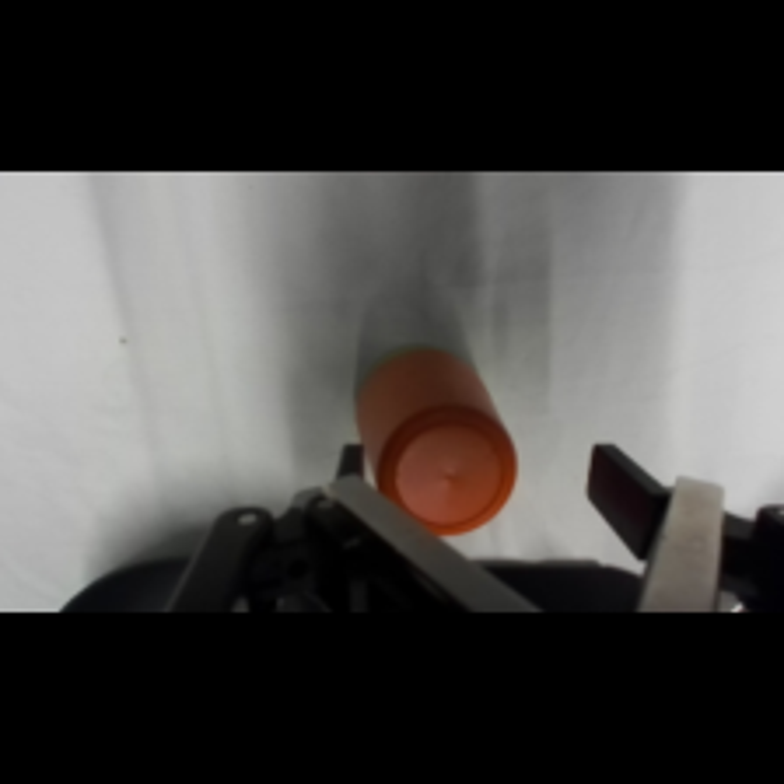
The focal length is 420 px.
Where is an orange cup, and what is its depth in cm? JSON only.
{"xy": [435, 446], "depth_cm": 16.4}
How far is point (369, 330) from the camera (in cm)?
25.1
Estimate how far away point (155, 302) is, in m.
0.24
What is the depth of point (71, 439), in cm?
25.6
